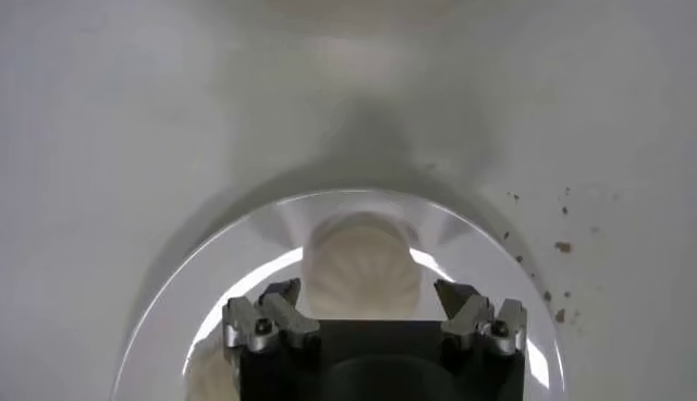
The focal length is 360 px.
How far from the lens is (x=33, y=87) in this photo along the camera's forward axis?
0.243m

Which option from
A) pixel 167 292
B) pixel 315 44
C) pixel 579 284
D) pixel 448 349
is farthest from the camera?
pixel 579 284

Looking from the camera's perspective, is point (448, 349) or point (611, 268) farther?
point (611, 268)

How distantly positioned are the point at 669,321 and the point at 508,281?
0.563ft

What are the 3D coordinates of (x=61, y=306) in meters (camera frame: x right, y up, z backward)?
(-0.203, -0.073, -0.246)

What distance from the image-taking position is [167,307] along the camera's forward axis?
0.232 m

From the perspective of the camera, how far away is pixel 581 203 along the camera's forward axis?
0.295 m

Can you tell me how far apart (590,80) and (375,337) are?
28.4cm

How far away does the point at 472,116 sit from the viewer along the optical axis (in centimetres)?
28.2

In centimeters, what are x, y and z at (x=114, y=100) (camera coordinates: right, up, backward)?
(-16.8, 7.1, -24.9)

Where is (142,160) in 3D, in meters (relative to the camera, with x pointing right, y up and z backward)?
(-0.150, 0.029, -0.252)

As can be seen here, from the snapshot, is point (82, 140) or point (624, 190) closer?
point (82, 140)

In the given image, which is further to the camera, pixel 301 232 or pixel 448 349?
pixel 301 232

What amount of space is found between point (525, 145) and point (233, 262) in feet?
0.792

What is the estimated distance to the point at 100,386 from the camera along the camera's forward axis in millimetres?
250

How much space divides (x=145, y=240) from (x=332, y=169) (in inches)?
5.65

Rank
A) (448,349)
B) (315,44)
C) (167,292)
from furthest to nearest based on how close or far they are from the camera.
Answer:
1. (315,44)
2. (167,292)
3. (448,349)

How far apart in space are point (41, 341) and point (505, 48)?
0.405m

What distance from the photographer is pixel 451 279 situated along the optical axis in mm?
266

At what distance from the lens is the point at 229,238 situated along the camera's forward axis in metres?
0.235

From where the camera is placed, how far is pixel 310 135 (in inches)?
10.49

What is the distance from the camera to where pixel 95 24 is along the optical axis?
0.811ft

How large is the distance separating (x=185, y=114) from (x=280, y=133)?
0.068 m
